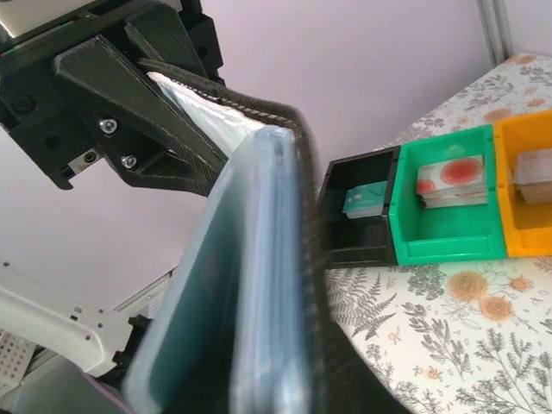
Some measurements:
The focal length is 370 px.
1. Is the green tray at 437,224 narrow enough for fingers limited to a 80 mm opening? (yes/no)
no
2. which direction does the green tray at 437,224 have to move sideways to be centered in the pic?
left
